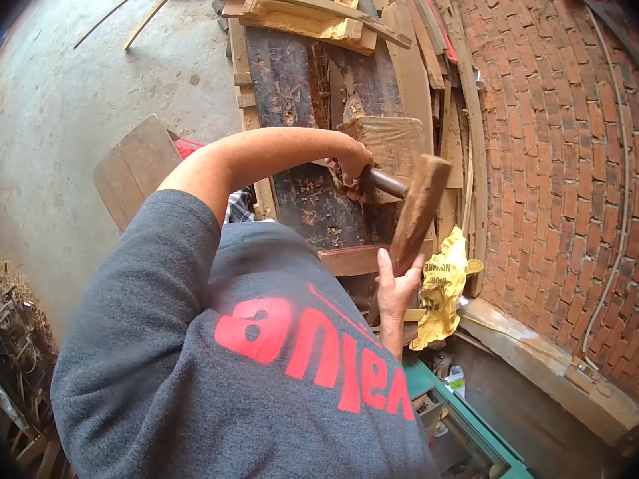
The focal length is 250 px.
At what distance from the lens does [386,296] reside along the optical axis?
375 millimetres

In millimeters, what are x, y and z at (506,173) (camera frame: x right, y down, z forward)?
(1065, -382, 1070)

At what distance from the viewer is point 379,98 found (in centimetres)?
56.9

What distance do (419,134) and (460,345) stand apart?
199.5cm

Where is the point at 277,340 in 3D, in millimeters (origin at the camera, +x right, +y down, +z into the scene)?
(-27, 65, 148)

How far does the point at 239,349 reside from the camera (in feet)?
0.432

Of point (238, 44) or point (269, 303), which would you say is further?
point (238, 44)

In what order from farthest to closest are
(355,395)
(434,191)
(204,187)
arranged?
(434,191), (204,187), (355,395)

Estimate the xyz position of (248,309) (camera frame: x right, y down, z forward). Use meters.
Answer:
(-0.052, 0.051, 0.169)

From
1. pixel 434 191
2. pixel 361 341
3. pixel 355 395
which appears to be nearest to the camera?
pixel 355 395

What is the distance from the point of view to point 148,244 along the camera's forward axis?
0.124 meters

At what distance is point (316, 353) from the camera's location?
165 mm

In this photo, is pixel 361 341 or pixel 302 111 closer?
pixel 361 341

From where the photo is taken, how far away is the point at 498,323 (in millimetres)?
1238

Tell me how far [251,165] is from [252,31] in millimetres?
493

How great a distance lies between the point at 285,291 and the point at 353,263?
0.466 m

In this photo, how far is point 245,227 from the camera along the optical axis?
37.2 centimetres

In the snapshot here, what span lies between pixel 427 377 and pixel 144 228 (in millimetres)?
1888

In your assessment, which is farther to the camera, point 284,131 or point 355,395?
point 284,131

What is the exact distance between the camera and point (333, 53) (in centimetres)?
51.2

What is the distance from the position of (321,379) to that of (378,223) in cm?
56.9

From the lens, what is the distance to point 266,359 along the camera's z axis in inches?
5.53

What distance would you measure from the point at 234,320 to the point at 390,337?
31.7 cm
